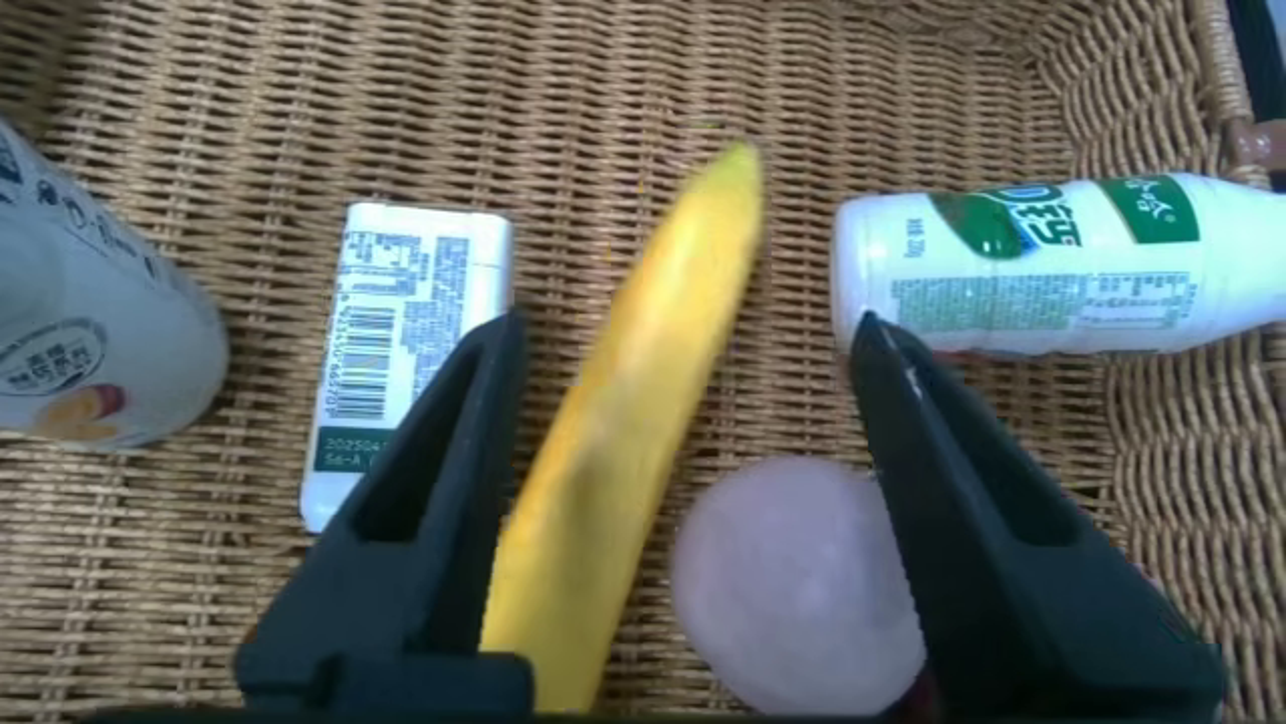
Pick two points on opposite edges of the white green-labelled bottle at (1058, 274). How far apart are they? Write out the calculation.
Real size: about 4.7 cm
Edges: (1056, 186), (1061, 351)
Size in pixels = sqrt((1061 - 1056)^2 + (351 - 186)^2) = 165 px
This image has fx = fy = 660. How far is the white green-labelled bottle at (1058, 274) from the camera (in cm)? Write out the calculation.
Distance = focal length * real size / size in pixels = 660 * 4.7 / 165 = 18.8 cm
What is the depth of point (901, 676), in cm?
15.4
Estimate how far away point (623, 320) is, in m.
0.19
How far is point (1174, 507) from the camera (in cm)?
21.6
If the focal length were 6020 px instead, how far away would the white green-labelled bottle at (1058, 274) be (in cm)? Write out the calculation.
Distance = focal length * real size / size in pixels = 6020 * 4.7 / 165 = 171.5 cm
